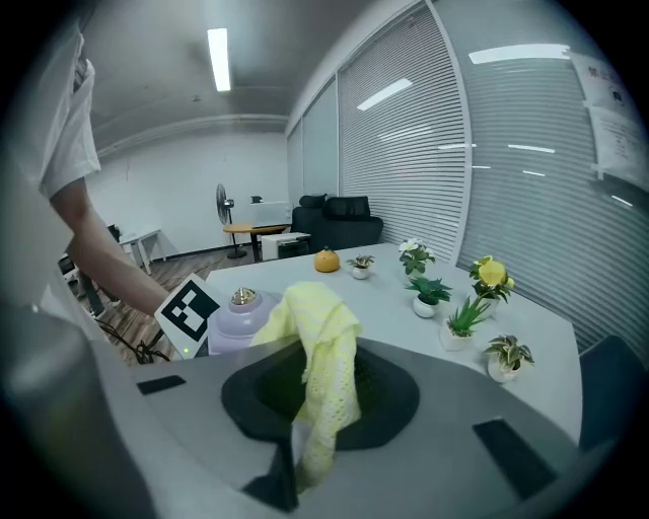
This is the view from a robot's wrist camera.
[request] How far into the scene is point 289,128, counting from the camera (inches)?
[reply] Around 102.4 inches
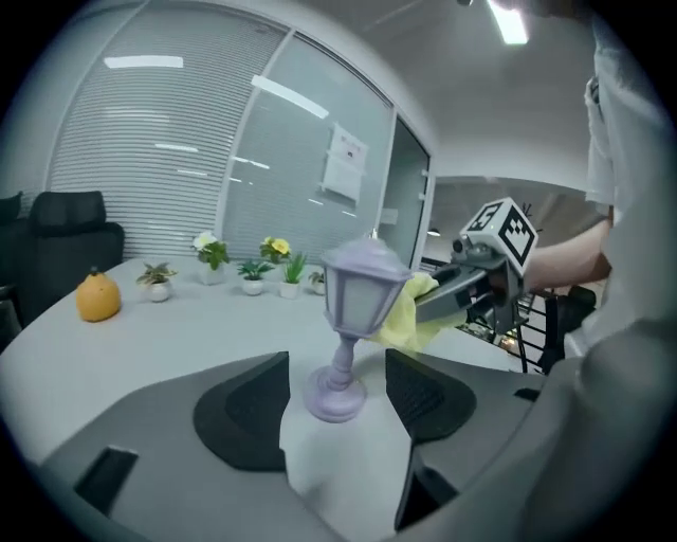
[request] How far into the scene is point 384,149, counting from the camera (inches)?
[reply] Around 47.7 inches
